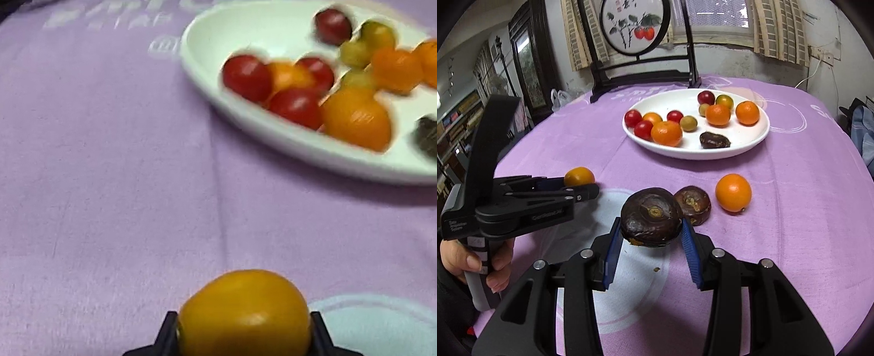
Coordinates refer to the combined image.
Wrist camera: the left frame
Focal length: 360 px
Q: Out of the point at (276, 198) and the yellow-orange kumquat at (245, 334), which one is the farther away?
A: point at (276, 198)
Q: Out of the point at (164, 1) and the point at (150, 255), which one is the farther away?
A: point at (164, 1)
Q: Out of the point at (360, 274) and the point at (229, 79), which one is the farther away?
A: point at (229, 79)
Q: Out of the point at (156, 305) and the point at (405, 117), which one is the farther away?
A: point at (405, 117)
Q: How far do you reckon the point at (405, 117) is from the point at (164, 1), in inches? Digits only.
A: 11.2
